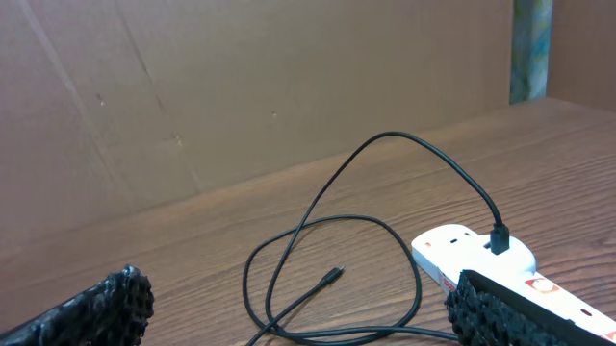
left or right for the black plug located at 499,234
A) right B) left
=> A
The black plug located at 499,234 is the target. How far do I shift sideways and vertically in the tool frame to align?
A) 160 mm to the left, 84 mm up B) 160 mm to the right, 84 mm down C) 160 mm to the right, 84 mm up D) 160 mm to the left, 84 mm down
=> B
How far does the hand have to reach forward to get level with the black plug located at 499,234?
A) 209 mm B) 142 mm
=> B
